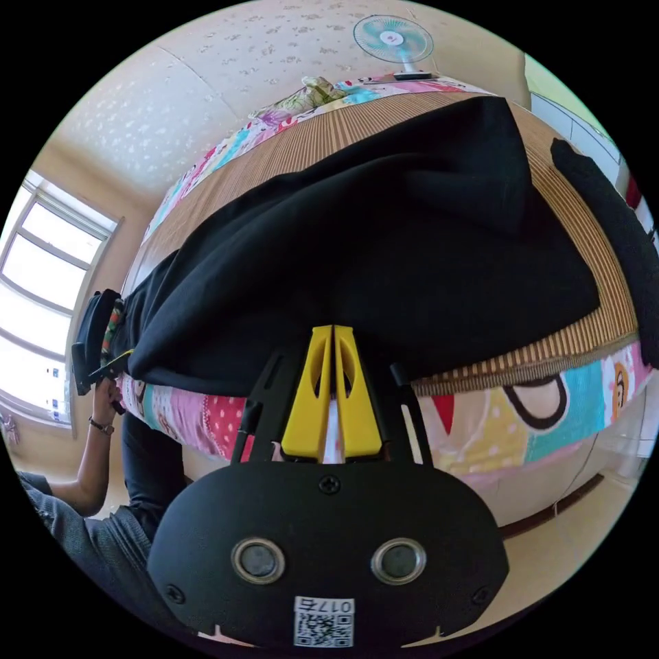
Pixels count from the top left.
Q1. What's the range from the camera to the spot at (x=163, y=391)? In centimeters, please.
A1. 26.1 cm

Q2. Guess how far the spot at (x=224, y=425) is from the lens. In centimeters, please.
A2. 19.5 cm

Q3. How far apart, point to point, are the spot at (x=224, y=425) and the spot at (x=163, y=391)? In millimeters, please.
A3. 190 mm

